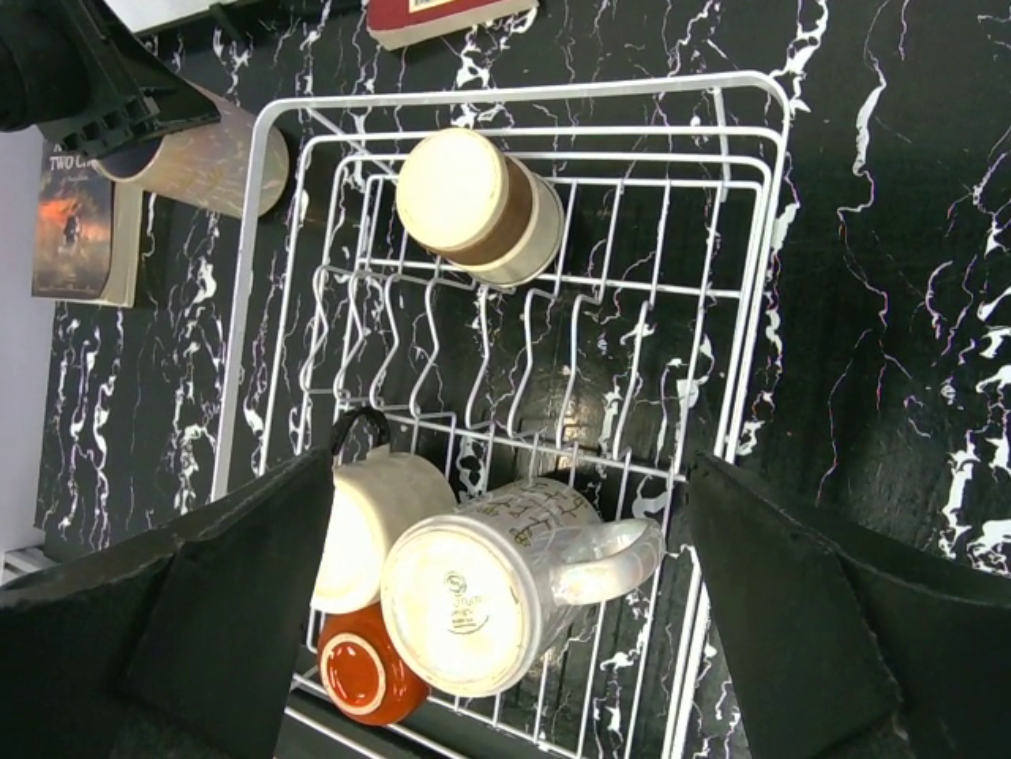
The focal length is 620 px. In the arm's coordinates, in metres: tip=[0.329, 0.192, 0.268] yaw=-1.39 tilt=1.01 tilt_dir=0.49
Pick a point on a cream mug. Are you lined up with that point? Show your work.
Cream mug: at (485, 581)
Where the gripper would land, going straight down: (694, 443)
Gap right in the image: about -0.070 m
Gap up in the image: about -0.058 m
Image right, in the arm's axes = (cos(yaw), sin(yaw)) = (cos(-1.39), sin(-1.39)) = (0.180, -0.984)
Image up, in the arm's axes = (-sin(yaw), cos(yaw)) = (0.984, 0.180)
Move = gap right * image right + gap up * image up = -0.070 * (0.180, -0.984) + (-0.058) * (0.984, 0.180) = (-0.070, 0.058) m
New position = tip + move = (0.329, 0.192) + (-0.070, 0.058) = (0.259, 0.250) m
Distance to move = sqrt((-0.070)^2 + 0.058^2) = 0.091 m
Lined up (within 0.02 m)? 0.091 >= 0.02, so no
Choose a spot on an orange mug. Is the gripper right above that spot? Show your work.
Orange mug: at (370, 683)
Where the gripper would land, going straight down: (694, 443)
Gap right in the image: about -0.184 m
Gap up in the image: about -0.144 m
Image right, in the arm's axes = (cos(yaw), sin(yaw)) = (cos(-1.39), sin(-1.39)) = (0.180, -0.984)
Image up, in the arm's axes = (-sin(yaw), cos(yaw)) = (0.984, 0.180)
Move = gap right * image right + gap up * image up = -0.184 * (0.180, -0.984) + (-0.144) * (0.984, 0.180) = (-0.175, 0.155) m
New position = tip + move = (0.329, 0.192) + (-0.175, 0.155) = (0.154, 0.347) m
Distance to move = sqrt((-0.175)^2 + 0.155^2) = 0.234 m
Lined up (within 0.02 m)? 0.234 >= 0.02, so no
